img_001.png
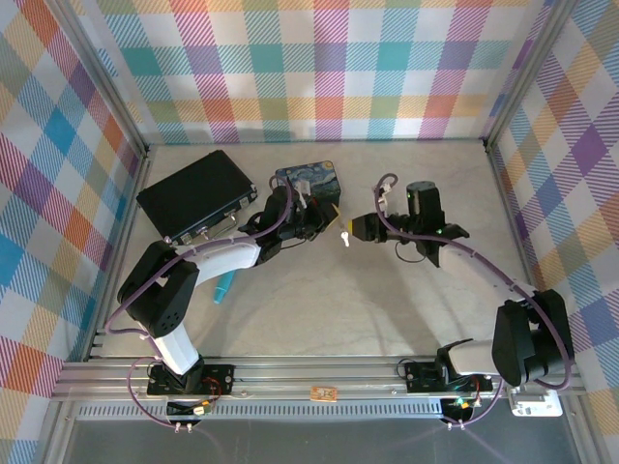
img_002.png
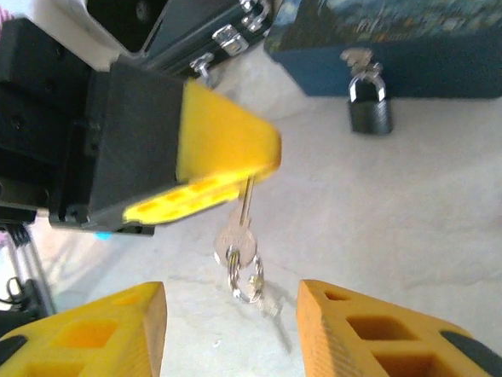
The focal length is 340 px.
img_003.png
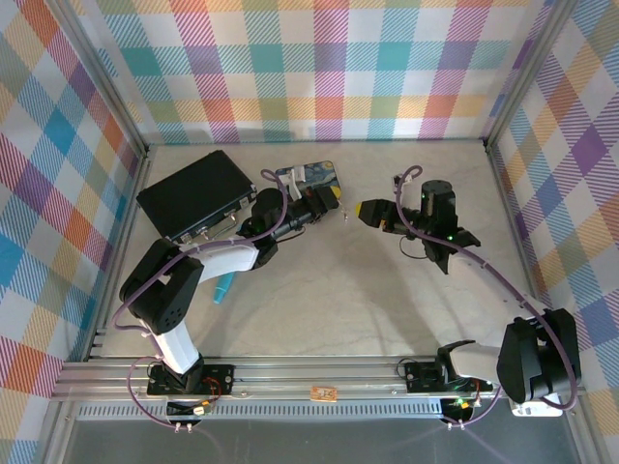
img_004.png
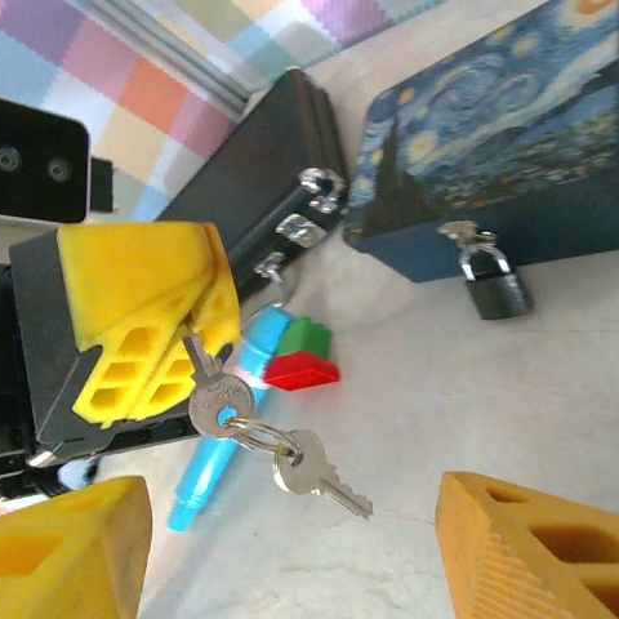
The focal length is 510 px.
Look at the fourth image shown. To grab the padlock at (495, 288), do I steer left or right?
Right.
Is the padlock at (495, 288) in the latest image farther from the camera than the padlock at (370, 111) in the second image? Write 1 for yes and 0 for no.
1
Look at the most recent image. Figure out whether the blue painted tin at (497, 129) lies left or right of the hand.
Right.
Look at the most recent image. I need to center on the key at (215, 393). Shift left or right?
Left.
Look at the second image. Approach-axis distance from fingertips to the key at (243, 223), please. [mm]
About 33 mm.
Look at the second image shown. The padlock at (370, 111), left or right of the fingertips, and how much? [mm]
111 mm right.
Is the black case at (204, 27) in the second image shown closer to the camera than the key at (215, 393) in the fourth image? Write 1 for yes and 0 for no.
0
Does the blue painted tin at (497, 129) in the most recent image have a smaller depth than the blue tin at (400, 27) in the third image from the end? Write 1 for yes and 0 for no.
0
